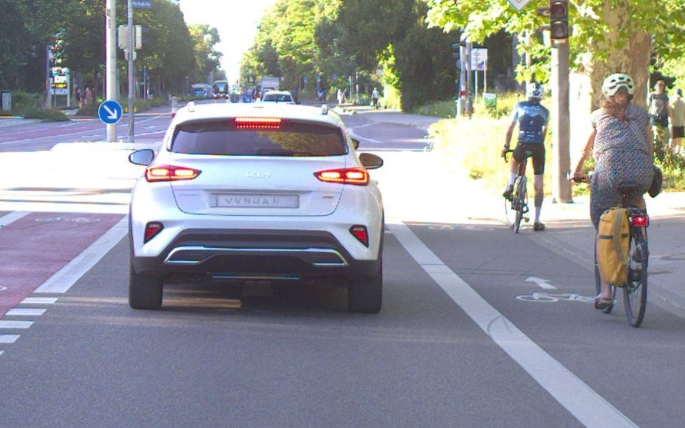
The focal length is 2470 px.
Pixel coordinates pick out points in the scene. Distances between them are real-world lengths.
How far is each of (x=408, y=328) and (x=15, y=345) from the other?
3.03m

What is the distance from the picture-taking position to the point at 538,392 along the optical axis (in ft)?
43.1

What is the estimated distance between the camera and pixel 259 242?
16.9 meters

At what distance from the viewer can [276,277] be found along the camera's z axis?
1716cm

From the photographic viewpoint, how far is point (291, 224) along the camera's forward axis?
55.5 ft

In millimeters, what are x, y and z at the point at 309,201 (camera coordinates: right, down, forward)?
(-228, -88, 16972)

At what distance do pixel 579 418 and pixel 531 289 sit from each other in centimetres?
849

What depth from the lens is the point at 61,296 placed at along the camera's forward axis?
18.6m

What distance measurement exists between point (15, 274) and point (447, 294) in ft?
12.3

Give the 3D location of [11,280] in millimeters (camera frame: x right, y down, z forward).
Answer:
(-2679, 534, 19968)

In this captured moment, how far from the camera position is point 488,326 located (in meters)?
17.0

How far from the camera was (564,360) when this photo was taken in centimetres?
1479

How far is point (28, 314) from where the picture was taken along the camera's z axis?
17.2 metres

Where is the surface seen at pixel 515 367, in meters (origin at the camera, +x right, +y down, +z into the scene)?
(0.99, 0.87, 14.29)

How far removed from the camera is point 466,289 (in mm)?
20365
